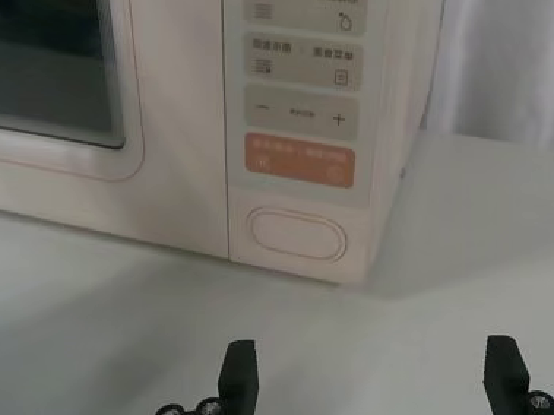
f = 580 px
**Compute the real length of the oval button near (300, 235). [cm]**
Roughly 5.5 centimeters at its longest.

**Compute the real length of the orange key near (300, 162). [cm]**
Roughly 5.9 centimeters at its longest.

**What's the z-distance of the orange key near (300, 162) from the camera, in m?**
About 0.298 meters.

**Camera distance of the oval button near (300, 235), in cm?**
32.0 centimeters.

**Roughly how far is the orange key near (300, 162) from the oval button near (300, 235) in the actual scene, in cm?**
I get 4.6 centimeters.

